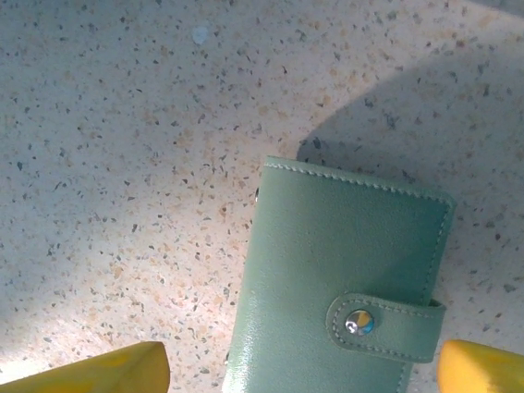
Query: Could you tell me how far to the left or right the sage-green card holder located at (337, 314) is from the fingers? Roughly is fine. Answer in a sentence.
Result: I'd say 13 millimeters right.
Query: Would the sage-green card holder remain out ahead of the end effector after it moves 46 millimeters forward? (Y/N)
Result: N
